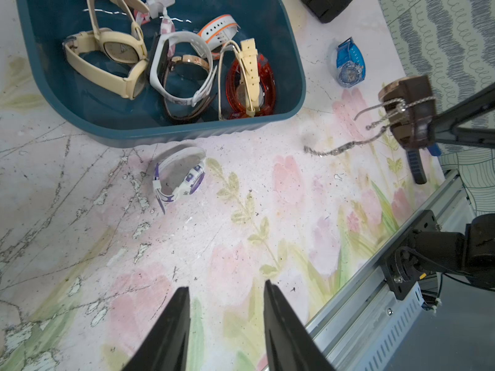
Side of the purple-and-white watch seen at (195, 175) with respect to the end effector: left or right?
left
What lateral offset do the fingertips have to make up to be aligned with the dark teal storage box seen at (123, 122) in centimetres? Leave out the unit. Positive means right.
-10
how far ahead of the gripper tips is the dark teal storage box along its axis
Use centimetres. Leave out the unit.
15
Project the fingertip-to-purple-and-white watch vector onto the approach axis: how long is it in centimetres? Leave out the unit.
12
